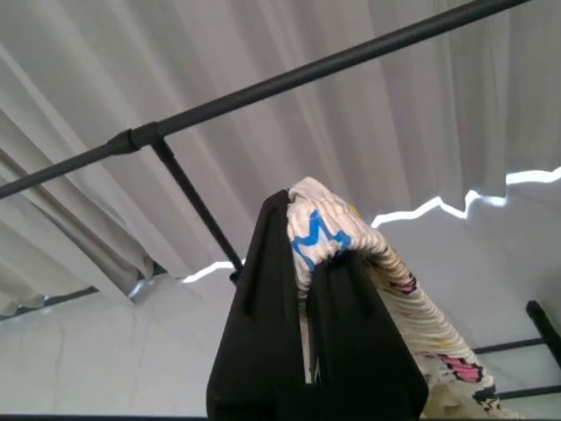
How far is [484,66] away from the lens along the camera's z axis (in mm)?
1238

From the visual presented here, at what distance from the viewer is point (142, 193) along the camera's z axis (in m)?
1.534

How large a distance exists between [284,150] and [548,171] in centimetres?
106.5

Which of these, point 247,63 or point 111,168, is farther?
point 111,168

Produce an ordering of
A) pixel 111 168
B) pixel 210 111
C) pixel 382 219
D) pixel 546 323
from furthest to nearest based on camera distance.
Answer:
pixel 382 219 → pixel 111 168 → pixel 546 323 → pixel 210 111

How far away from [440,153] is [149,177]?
113.4cm

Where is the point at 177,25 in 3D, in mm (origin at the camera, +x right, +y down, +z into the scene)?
(-305, -547, 1104)

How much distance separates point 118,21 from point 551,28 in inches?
50.63

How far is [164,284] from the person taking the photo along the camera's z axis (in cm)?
186.6

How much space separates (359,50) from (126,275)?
1.736 meters

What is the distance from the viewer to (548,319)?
3.923 feet

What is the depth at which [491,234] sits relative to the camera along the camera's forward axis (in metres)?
1.491

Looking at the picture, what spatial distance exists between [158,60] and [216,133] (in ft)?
1.032

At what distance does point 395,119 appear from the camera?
4.499 ft

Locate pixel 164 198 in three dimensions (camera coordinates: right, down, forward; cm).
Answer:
(-48.8, -5.0, 157.3)

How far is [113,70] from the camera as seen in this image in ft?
3.831

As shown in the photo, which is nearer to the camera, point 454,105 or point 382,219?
point 454,105

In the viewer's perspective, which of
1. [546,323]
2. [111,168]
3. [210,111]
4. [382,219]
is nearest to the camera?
[210,111]

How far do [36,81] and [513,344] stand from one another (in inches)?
67.20

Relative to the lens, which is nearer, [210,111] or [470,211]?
[210,111]

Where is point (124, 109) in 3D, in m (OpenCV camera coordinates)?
(-0.528, -0.342, 1.259)

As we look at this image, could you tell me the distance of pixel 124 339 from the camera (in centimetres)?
173.3

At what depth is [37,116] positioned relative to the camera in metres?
1.259
